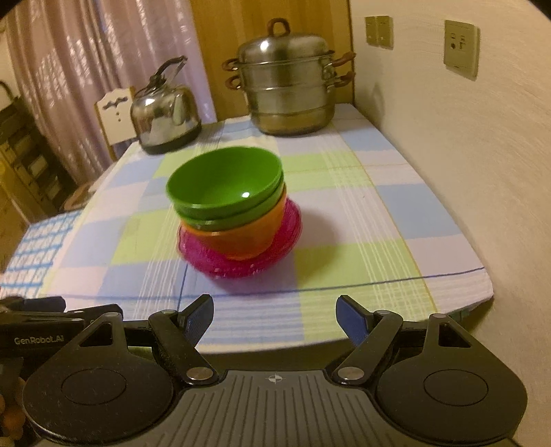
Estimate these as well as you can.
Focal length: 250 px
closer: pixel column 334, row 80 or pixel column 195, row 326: Pixel column 195, row 326.
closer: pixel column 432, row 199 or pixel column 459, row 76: Pixel column 459, row 76.
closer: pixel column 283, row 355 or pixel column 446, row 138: Pixel column 283, row 355.
